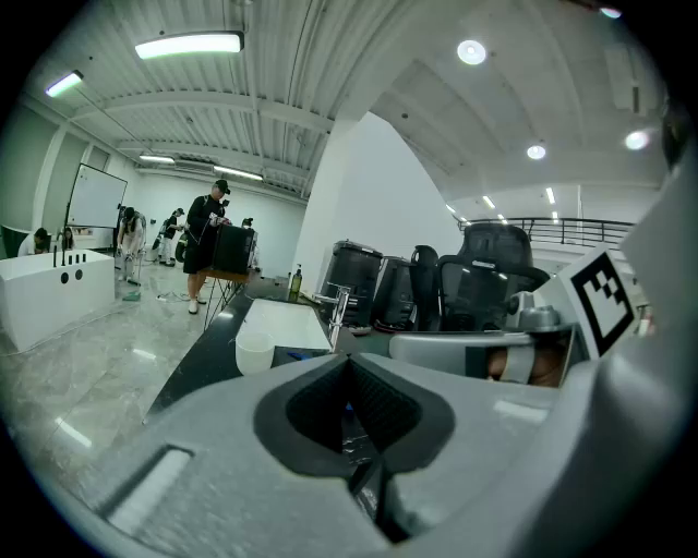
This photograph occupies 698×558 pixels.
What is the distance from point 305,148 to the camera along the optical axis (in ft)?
8.14

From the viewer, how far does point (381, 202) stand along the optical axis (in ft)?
7.55

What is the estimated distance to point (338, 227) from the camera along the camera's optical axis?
6.410 feet

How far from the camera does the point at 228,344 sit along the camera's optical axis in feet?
1.17

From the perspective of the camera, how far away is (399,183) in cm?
250.7

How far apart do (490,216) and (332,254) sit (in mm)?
5968

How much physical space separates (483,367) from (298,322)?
675mm

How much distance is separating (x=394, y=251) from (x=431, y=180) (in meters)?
2.10

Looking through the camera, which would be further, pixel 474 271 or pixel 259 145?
pixel 259 145

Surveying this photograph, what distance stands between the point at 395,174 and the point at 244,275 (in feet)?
8.78

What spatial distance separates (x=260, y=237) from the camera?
4.17 m

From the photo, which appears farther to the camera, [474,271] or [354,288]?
[354,288]

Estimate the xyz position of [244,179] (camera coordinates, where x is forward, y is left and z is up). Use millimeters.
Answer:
(3689, 2844, 2665)

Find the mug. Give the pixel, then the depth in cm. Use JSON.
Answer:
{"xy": [253, 352], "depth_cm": 26.8}

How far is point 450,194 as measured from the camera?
4.33m

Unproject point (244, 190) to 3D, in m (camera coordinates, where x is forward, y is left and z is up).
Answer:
(3.789, 2.855, 2.375)

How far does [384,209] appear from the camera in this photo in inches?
92.02

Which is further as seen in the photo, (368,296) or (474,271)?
(368,296)
